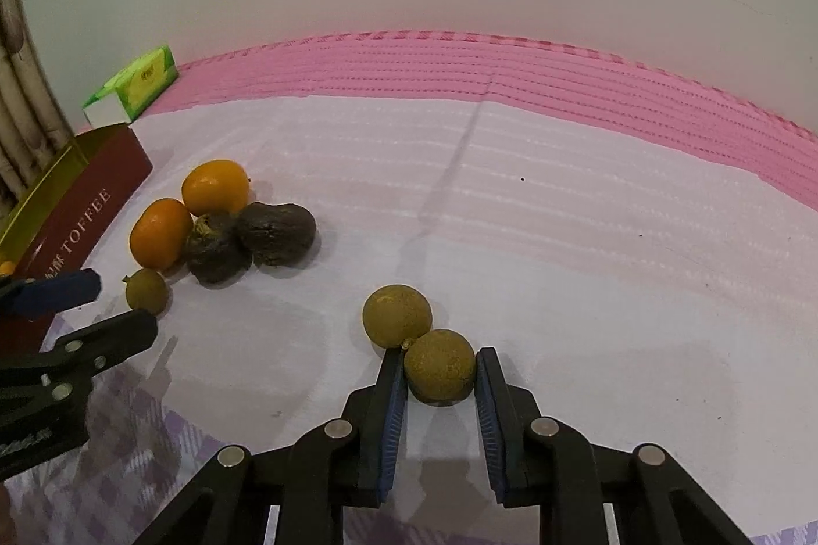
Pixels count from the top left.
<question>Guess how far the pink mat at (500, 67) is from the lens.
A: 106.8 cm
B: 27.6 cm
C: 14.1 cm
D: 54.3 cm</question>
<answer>B</answer>
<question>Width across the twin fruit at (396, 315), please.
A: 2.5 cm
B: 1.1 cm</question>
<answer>A</answer>
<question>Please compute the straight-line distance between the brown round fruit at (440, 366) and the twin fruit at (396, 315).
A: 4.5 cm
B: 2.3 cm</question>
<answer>B</answer>
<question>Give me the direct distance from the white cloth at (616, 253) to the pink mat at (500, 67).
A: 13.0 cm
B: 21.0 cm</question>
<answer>B</answer>
